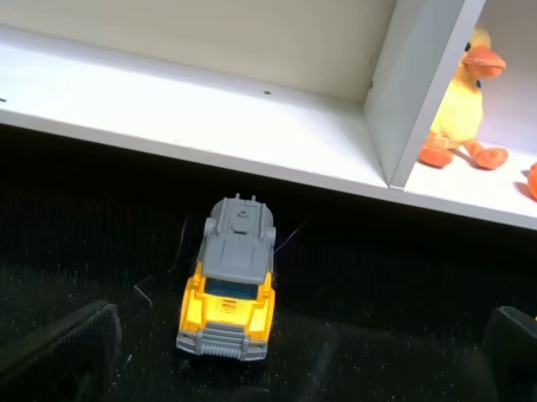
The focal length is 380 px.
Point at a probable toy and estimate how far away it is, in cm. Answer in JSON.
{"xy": [228, 300], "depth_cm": 23.5}
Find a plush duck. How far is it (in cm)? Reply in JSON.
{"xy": [457, 122], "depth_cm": 35.8}
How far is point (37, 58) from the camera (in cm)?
37.0
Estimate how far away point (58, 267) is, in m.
0.291
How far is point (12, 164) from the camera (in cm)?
38.2
